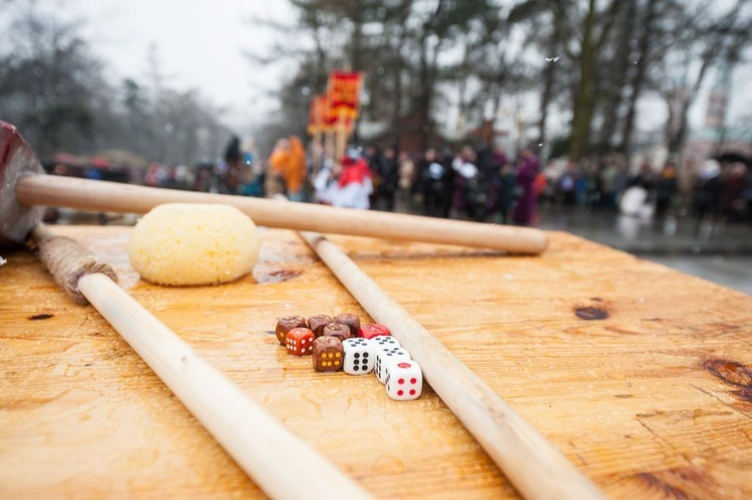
Compute the depth of the wooden stick @ (280, 214) in camera coordinates.
[A] 42 centimeters
[B] 62 centimeters
Answer: [B]
Where along the depth axis is the white sponge-like pastry @ (194, 244), counting from the camera?
[A] 50 centimeters
[B] 78 centimeters
Answer: [A]
Depth reading at the rope wrapped around stick @ (68, 262)?
[A] 47 centimeters
[B] 69 centimeters
Answer: [A]
For point (196, 391) and point (482, 235), which is farther from the camera?
[A] point (196, 391)
[B] point (482, 235)
Answer: [B]
